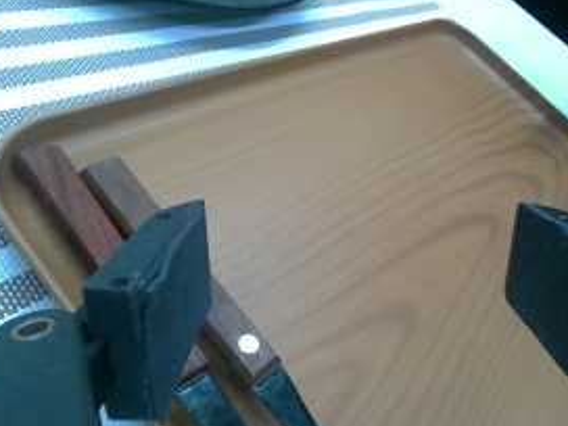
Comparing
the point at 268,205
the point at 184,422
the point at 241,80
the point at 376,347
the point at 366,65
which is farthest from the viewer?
the point at 366,65

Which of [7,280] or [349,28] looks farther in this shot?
[349,28]

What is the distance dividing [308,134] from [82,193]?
4.63 inches

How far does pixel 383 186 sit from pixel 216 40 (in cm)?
12.6

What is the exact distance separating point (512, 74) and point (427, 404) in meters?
0.31

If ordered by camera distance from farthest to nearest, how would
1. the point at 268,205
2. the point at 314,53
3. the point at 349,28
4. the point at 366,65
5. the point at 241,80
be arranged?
1. the point at 349,28
2. the point at 366,65
3. the point at 314,53
4. the point at 241,80
5. the point at 268,205

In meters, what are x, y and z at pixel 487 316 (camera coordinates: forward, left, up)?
(0.209, -0.097, -0.049)

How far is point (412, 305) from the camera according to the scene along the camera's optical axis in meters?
0.20

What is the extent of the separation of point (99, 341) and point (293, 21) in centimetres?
28.4

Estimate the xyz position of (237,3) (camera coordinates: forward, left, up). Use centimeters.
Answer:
(25.5, 2.5, 11.6)

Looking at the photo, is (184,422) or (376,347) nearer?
(184,422)

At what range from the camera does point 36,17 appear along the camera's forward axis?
0.22 m

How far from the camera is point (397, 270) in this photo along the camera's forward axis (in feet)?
0.67

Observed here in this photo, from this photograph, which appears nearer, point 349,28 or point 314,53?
point 314,53

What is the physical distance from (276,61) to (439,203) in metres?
0.12

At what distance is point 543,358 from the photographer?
0.682 ft

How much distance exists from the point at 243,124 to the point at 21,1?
0.12 metres

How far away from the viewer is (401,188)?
24.1 cm

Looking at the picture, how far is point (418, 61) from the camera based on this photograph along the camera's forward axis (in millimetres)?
336

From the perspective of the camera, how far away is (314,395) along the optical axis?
156mm

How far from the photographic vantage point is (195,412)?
13.3cm

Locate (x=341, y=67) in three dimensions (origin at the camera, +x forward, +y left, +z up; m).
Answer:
(0.289, -0.037, 0.092)

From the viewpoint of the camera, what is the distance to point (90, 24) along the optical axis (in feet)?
0.77
